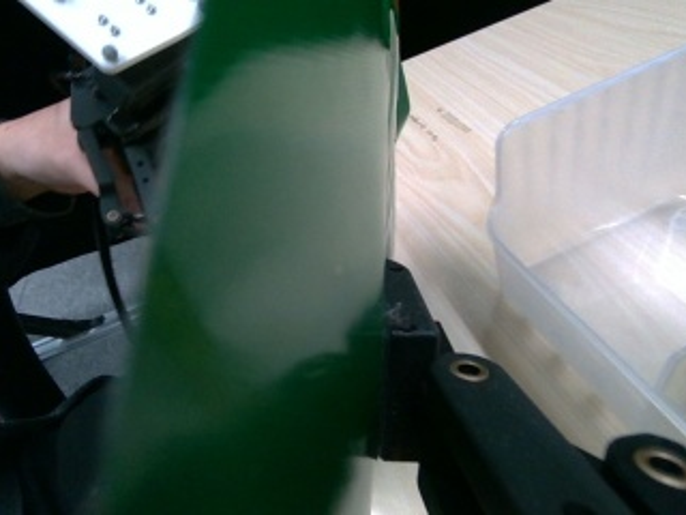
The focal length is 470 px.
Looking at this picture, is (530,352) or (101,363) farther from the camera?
(101,363)

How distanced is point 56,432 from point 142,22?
31.8 centimetres

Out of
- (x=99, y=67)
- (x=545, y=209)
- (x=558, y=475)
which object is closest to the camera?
(x=558, y=475)

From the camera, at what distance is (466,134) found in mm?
383

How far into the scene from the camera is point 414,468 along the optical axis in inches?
8.38

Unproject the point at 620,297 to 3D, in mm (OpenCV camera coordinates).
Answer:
(144, 21, 249)

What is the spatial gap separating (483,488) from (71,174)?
0.286 metres

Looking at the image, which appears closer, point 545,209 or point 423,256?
point 545,209

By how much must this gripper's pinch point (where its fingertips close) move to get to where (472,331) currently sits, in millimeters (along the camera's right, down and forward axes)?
(68, 33, 143)

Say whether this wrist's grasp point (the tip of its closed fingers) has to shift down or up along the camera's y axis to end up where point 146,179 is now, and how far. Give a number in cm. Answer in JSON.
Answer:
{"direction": "up", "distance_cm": 4.7}

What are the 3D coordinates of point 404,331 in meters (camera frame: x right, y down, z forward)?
(0.010, 0.013, 0.082)

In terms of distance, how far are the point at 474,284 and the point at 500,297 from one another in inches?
0.66

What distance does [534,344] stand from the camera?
0.243 m

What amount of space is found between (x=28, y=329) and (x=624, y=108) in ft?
4.466

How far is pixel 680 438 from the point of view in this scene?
158 millimetres

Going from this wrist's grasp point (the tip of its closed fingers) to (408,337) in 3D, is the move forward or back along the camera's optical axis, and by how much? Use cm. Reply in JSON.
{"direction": "back", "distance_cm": 3.2}

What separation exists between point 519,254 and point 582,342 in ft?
0.272

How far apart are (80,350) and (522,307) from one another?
128.6 centimetres

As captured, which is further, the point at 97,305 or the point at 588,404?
the point at 97,305

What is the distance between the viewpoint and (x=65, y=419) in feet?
1.180

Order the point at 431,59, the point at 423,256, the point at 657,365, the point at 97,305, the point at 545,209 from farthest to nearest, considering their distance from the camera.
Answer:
the point at 97,305
the point at 431,59
the point at 423,256
the point at 545,209
the point at 657,365

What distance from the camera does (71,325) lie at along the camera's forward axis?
123.5cm

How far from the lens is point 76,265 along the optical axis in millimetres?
1441

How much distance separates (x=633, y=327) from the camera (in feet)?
0.775

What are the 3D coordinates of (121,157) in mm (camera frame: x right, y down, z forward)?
(-117, -53, 239)

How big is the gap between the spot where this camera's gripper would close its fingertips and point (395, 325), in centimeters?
3.1

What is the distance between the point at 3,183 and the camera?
0.292 meters
